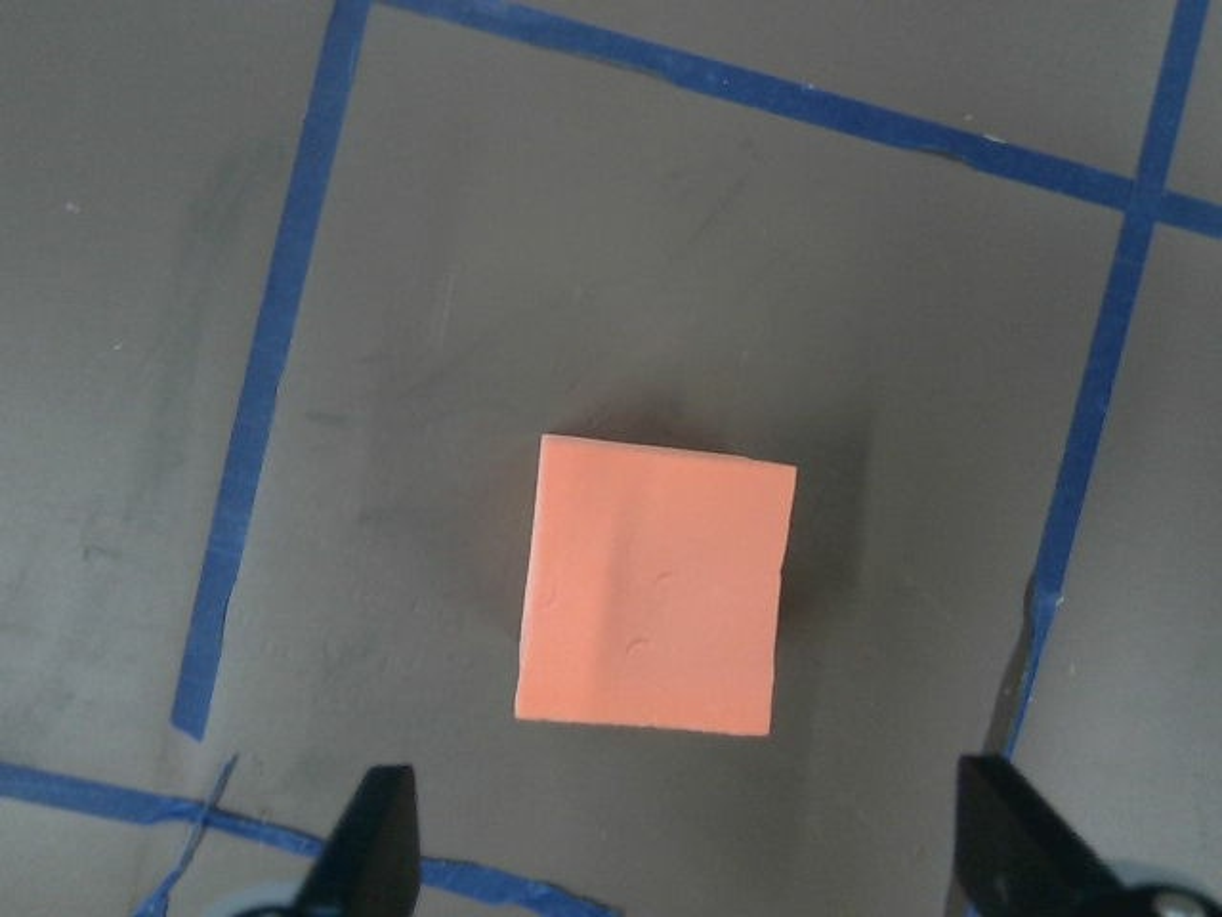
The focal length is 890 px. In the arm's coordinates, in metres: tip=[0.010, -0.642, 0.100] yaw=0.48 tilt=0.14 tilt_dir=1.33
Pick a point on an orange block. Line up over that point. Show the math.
Orange block: pixel (659, 543)
Going straight down, the gripper lands at: (654, 718)
Gap right in the image: about 0.002 m
Gap up in the image: about 0.040 m
Image right, in the arm's axes = (cos(yaw), sin(yaw)) = (cos(0.48), sin(0.48)) = (0.887, 0.462)
Image up, in the arm's axes = (-sin(yaw), cos(yaw)) = (-0.462, 0.887)
Move = gap right * image right + gap up * image up = 0.002 * (0.887, 0.462) + 0.040 * (-0.462, 0.887) = (-0.017, 0.036) m
Target = tip + move = (0.010, -0.642) + (-0.017, 0.036) = (-0.007, -0.606) m
Length of the move = sqrt((-0.017)^2 + 0.036^2) = 0.040 m
Lined up already (within 0.02 m)? 0.040 >= 0.02, so no
